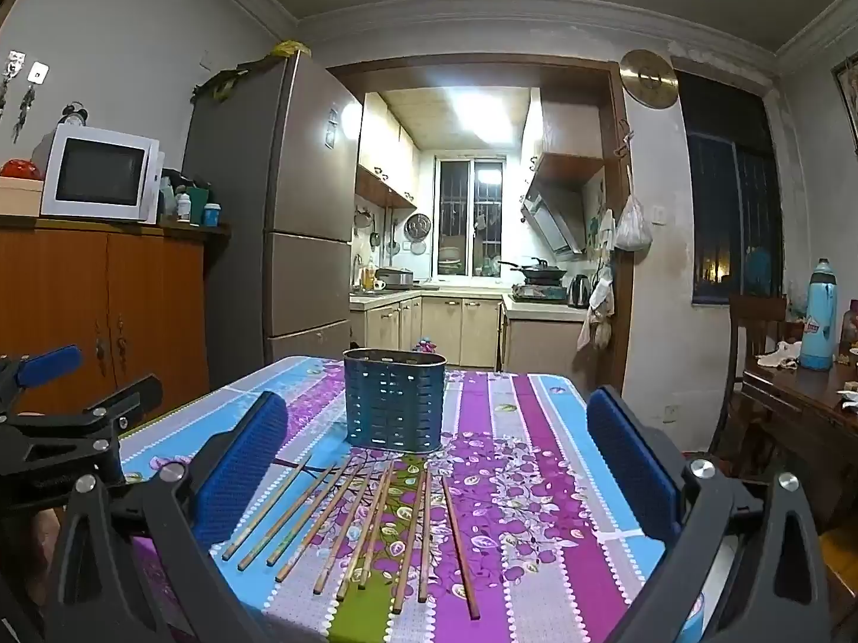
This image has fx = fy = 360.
Test: the blue perforated metal utensil holder @ (x=394, y=389) width greater than 2 inches?
Yep.
Range to the tall fridge @ (x=276, y=157) in inches? No need to be exact.
Around 42 inches.
Tell me the distance from the viewpoint to the blue perforated metal utensil holder @ (x=394, y=389). Measure in inches. No need to be exact.
Around 19 inches.
